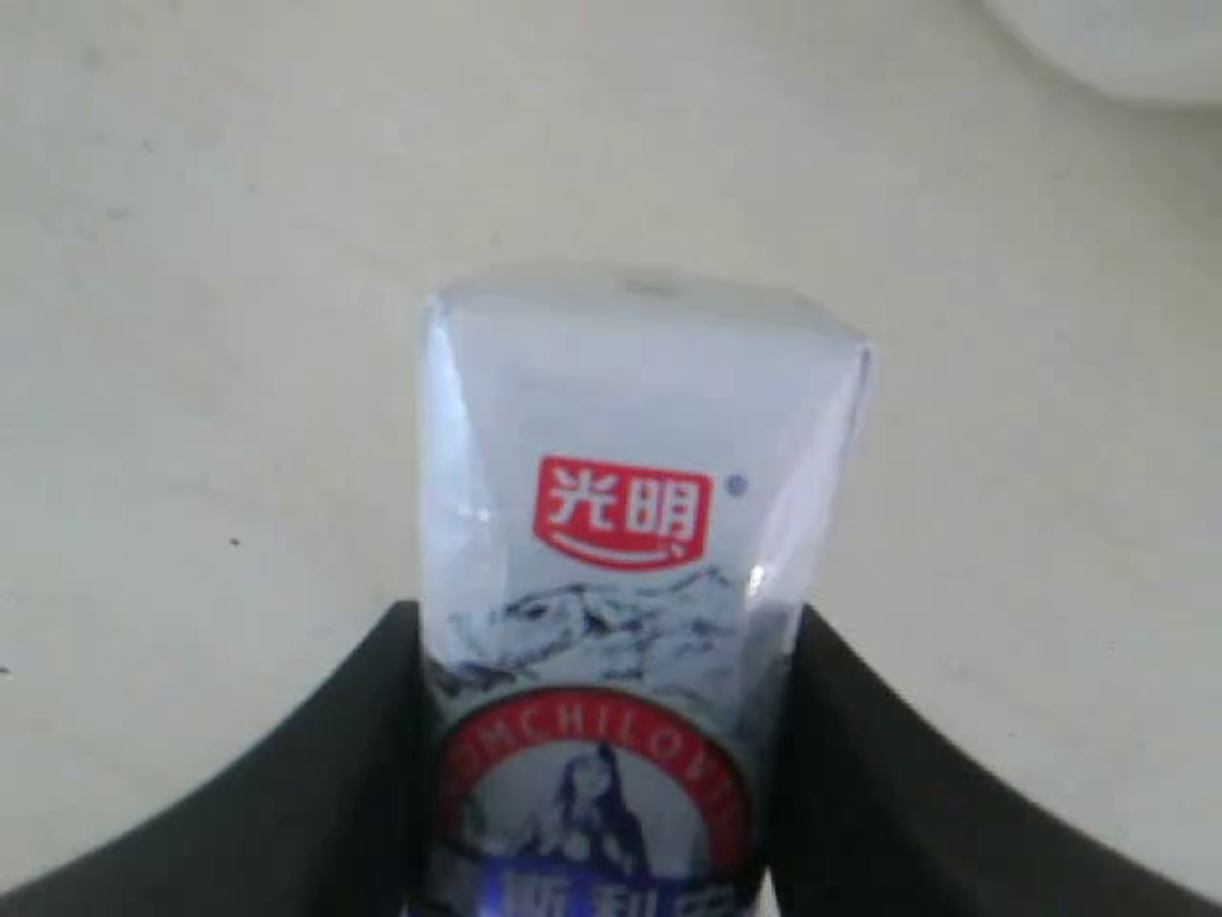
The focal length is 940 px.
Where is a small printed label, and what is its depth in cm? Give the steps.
Location: (621, 516)
Edges: (536, 506), (705, 527)
Size in the image = sqrt((705 - 536)**2 + (527 - 506)**2) = 170 px
Real size ~ 1.6 cm
Depth = focal length * real size / size in the image = 940 * 1.6 / 170 = 8.8 cm
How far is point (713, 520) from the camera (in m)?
0.089
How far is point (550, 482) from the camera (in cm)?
8.8
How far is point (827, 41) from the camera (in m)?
0.175
